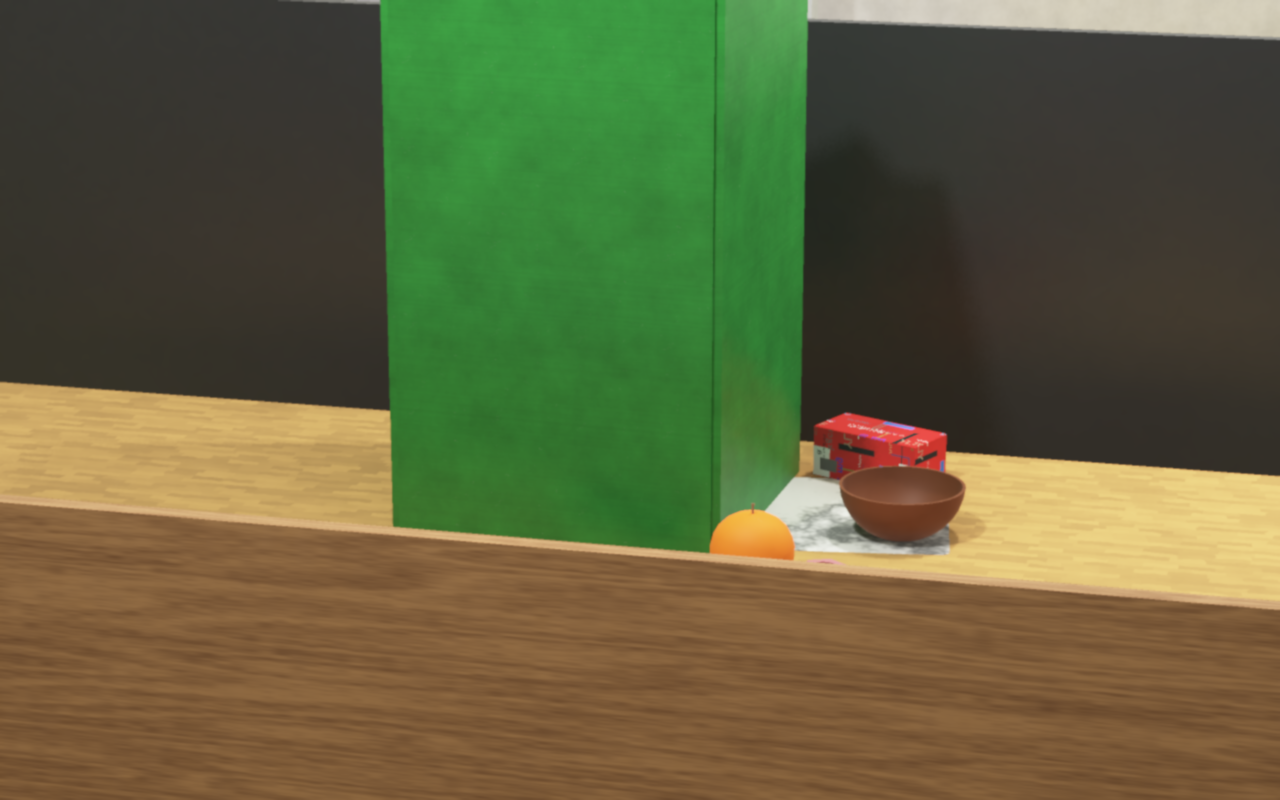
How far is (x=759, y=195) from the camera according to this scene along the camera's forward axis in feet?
9.301

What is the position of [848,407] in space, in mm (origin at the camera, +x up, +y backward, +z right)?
(-9, -3438, 248)

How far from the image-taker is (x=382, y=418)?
3.282 m

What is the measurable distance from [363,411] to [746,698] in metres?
0.993

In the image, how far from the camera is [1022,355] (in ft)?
11.054

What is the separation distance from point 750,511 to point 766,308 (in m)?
0.259

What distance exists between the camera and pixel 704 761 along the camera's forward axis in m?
2.459

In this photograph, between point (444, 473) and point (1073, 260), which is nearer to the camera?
point (444, 473)

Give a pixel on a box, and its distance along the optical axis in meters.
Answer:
[873,446], 3.026 meters

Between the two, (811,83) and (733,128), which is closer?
(733,128)

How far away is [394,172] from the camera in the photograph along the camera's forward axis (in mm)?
2801

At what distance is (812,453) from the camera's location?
3.156 metres

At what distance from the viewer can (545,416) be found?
2.822 metres

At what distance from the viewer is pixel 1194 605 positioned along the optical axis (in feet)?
7.600

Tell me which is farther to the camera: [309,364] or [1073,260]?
[309,364]

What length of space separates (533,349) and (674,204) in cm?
20.9

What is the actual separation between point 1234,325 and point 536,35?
1003 mm

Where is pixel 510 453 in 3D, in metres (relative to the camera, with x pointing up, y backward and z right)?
(-0.053, -2.844, -0.128)
